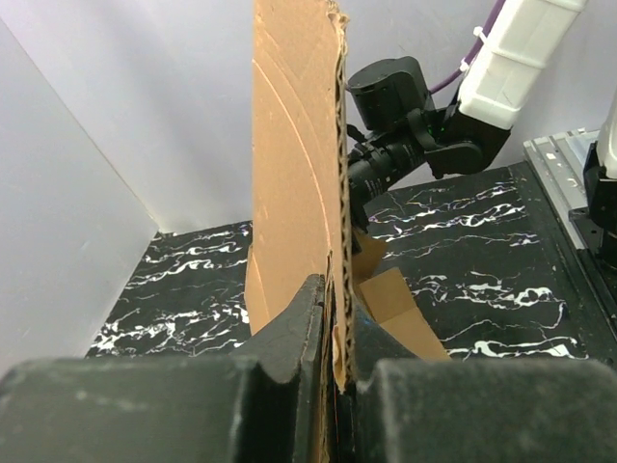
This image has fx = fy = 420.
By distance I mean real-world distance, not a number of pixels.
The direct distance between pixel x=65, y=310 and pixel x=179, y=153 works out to 32.3 centimeters.
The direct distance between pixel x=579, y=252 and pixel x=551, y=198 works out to 11.7 centimeters.
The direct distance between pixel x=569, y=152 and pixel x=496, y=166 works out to 11.4 centimeters.
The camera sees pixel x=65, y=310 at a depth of 67.9 centimeters.
